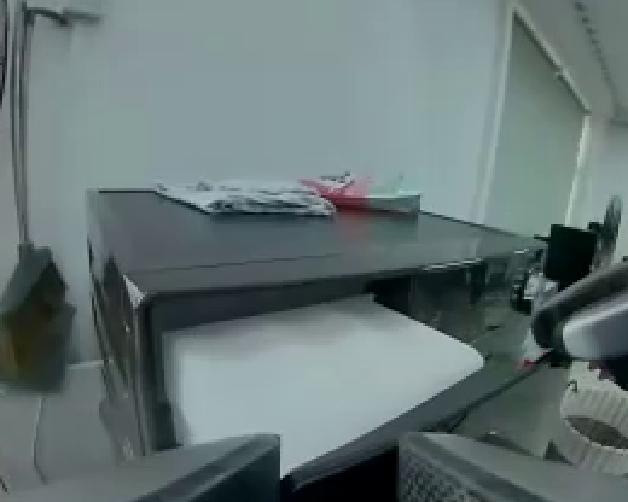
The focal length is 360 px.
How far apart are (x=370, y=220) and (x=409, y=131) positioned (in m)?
1.149

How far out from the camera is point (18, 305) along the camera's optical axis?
538mm

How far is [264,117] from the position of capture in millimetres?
1038

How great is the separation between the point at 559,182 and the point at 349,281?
4.676m

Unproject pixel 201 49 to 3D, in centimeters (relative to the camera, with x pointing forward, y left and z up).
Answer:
(85.9, 29.3, 51.8)

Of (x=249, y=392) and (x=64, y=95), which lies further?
(x=64, y=95)

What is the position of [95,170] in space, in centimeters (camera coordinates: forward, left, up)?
(77.0, 50.3, 18.6)

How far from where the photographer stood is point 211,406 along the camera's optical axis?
0.154 metres

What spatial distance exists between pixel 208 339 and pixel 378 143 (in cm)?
132.4

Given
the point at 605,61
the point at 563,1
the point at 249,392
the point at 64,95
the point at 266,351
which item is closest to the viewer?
the point at 249,392

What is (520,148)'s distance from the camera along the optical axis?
106.60 inches

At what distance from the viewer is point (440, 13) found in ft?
4.820

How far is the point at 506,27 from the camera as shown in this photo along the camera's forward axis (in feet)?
6.156

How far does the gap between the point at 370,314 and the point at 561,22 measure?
367.8 cm

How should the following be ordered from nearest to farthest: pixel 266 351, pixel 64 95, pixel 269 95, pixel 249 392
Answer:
pixel 249 392 → pixel 266 351 → pixel 64 95 → pixel 269 95

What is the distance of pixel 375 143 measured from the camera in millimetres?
1388

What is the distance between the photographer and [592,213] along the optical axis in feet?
14.927

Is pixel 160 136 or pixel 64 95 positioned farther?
pixel 160 136

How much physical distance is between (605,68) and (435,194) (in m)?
3.784

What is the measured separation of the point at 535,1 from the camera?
215.0 cm

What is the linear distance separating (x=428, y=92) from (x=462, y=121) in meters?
0.388

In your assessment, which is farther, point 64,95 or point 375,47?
point 375,47

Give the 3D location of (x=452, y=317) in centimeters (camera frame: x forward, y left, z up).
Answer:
(34.3, -13.7, -6.6)
